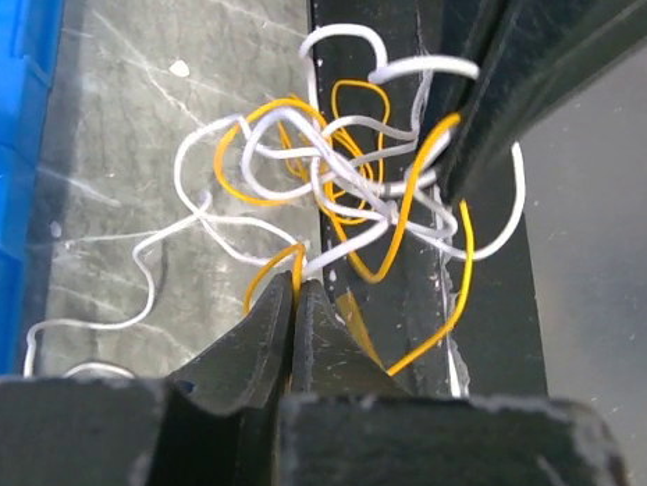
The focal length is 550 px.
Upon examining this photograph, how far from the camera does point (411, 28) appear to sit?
1.046 feet

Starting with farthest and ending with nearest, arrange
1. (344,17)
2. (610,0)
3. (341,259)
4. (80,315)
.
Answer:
1. (344,17)
2. (341,259)
3. (80,315)
4. (610,0)

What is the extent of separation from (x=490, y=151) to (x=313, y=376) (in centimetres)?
8.0

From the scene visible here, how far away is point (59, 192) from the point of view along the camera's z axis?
0.271 meters

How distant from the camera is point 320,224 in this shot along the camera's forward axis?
0.293 m

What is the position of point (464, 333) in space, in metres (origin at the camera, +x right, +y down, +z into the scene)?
(0.075, 0.048, 0.293)

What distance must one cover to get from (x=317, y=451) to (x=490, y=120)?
108 millimetres

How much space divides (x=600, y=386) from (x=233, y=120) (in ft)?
0.818

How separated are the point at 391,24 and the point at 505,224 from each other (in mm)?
135

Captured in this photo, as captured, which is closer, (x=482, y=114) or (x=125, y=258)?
(x=482, y=114)

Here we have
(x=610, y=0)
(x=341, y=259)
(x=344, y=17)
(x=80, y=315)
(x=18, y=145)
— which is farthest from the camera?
(x=344, y=17)

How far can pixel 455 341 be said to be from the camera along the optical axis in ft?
0.956

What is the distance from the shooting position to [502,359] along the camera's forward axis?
29.5 centimetres

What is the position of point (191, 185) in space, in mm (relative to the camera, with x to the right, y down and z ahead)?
(-69, -30, 284)

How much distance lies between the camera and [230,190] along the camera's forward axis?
0.276 m

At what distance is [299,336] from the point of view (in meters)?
0.103

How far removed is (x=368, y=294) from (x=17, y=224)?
16.9 centimetres

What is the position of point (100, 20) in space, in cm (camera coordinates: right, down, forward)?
(-12.0, -12.0, 28.8)

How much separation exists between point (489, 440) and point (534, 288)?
0.295 m

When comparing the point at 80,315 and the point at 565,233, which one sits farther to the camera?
the point at 565,233

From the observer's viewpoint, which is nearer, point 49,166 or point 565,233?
point 49,166

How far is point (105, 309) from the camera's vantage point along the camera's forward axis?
267 millimetres

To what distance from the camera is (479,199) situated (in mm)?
307
